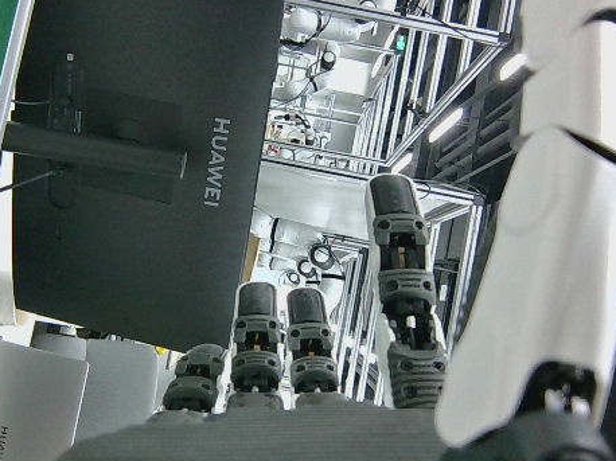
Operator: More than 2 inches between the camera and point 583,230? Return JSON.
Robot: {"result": true}
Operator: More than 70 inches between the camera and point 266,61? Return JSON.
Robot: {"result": false}
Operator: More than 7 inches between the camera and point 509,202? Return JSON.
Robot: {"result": false}
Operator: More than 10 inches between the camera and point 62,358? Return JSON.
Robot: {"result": true}
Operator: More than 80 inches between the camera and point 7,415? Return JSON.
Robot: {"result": false}
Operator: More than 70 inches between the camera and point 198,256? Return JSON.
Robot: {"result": false}
